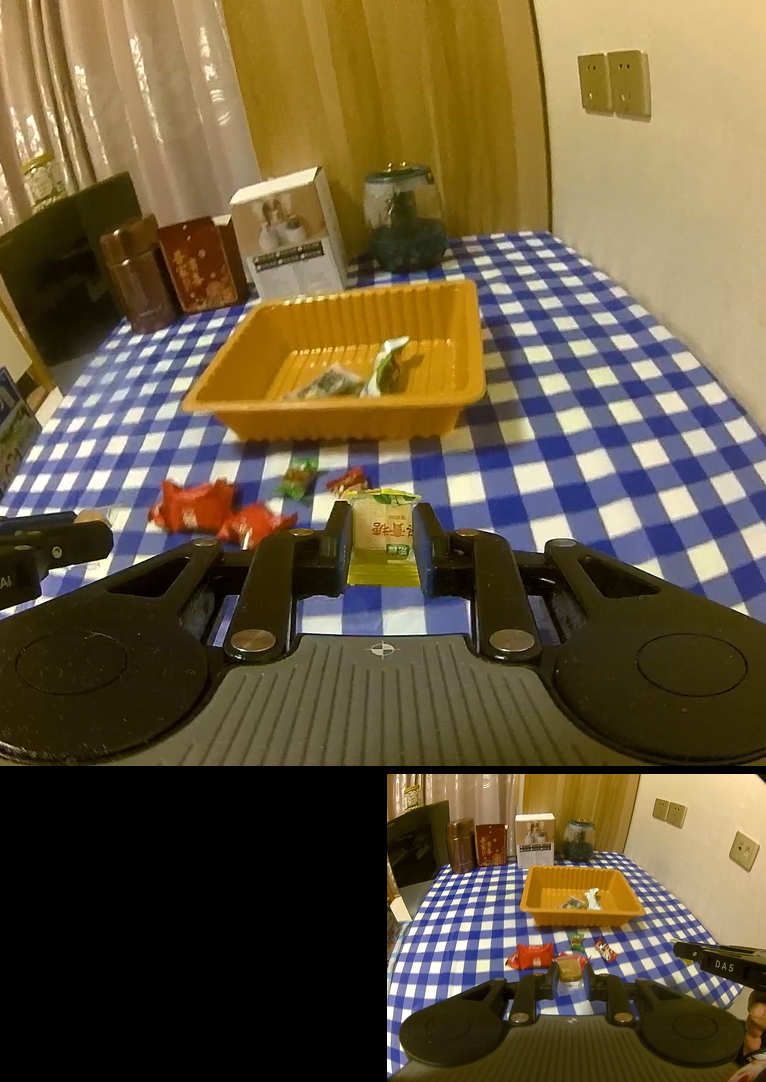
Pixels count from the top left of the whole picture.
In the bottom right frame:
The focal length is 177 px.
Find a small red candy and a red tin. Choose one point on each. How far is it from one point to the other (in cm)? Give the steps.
Small red candy: pixel (606, 950), depth: about 34.4 cm
Red tin: pixel (491, 844), depth: about 53.0 cm
Gap across the image: about 48.0 cm
Depth gap = 53.0 - 34.4 = 18.6 cm
Distance = sqrt(gap across the image^2 + depth gap^2) = sqrt(48.0^2 + 18.6^2) = 51.5 cm
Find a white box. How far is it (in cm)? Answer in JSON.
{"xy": [536, 839], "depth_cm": 53.8}
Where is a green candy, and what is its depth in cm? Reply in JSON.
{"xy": [577, 941], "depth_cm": 35.5}
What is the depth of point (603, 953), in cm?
34.5
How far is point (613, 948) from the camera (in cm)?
36.5
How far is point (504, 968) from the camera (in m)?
0.301
